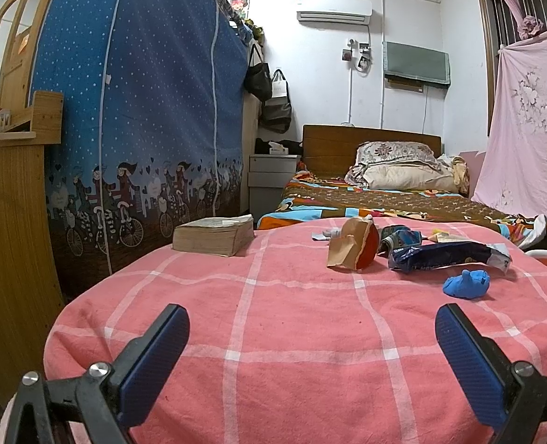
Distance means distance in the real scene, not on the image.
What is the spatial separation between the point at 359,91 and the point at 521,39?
5.678 feet

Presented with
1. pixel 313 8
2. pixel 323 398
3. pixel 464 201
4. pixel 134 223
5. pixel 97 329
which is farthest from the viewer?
pixel 313 8

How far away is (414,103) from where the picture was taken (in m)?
2.56

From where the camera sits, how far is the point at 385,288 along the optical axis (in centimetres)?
24.8

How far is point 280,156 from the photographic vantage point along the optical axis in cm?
245.0

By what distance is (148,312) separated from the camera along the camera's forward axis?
21.1 centimetres

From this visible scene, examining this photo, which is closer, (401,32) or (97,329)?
(97,329)

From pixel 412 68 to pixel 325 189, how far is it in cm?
176.6

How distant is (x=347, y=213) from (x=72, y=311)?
0.80 metres

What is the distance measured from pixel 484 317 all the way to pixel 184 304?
0.25 metres

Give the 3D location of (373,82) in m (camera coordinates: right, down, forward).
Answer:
(0.988, -1.454, 2.590)

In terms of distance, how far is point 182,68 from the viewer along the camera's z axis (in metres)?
1.02

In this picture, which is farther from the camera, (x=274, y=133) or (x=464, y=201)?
(x=274, y=133)

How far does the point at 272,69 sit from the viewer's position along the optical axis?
2.72m

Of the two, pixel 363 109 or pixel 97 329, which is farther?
pixel 363 109

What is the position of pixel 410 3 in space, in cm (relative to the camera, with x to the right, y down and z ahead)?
(144.2, -252.1, 227.6)

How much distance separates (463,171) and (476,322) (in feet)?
8.03

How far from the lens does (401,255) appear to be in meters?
0.27

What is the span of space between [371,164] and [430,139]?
35.11 inches

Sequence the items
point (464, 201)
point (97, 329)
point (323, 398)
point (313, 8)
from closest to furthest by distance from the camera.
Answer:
point (323, 398)
point (97, 329)
point (464, 201)
point (313, 8)

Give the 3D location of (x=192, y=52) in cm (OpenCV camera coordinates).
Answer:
(-38.2, -74.5, 108.2)

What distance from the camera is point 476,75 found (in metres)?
1.79

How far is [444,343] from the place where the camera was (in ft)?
0.30
